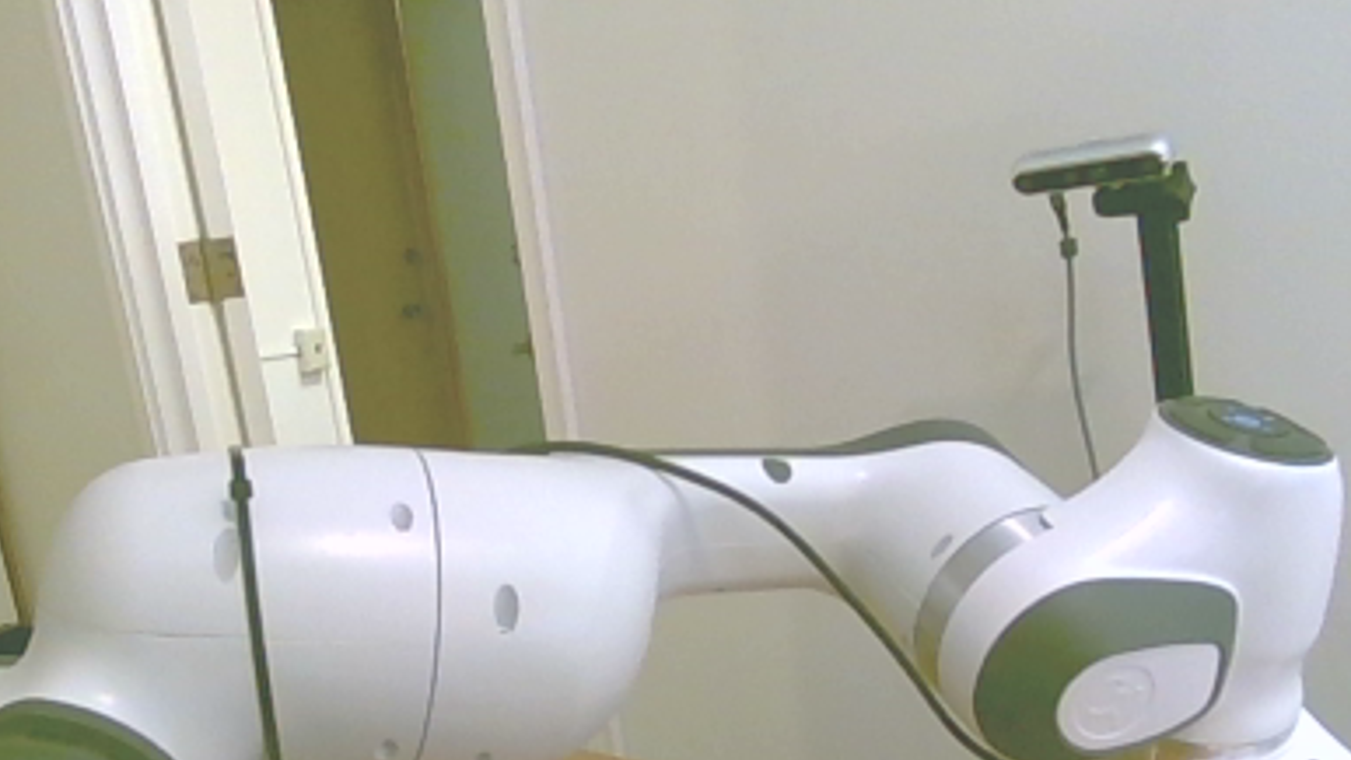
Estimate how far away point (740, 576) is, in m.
0.575
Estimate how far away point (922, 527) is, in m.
0.556
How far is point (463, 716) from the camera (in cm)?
40.8
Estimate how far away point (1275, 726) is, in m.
0.563
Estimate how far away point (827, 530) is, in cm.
58.8
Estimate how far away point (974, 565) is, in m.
0.524
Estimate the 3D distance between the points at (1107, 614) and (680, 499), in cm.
16.4
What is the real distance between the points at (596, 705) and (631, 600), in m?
0.035
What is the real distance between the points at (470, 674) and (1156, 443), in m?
0.287
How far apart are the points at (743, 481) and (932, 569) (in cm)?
8.3
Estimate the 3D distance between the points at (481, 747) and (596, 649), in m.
0.046
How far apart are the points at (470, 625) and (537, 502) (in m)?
0.048
